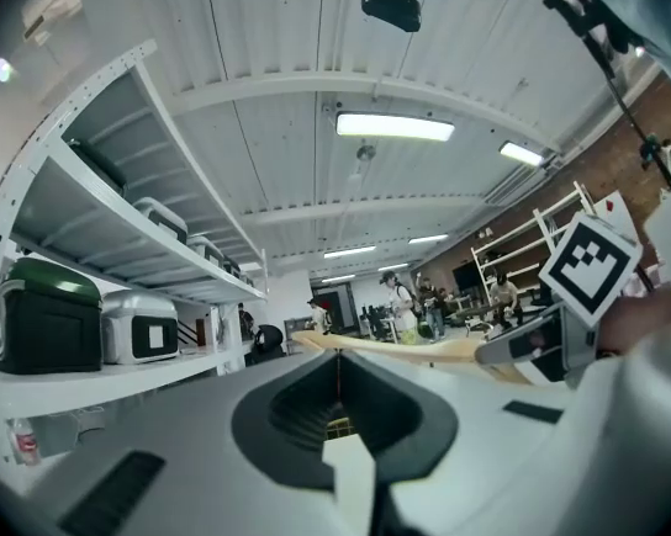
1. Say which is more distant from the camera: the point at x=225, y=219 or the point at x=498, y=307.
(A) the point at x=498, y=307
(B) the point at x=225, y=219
(A)
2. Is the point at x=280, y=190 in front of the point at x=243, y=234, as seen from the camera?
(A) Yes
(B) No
(B)
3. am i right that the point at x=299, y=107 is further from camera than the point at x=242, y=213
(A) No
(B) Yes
(A)
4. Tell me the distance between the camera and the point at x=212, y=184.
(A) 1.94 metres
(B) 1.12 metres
(A)
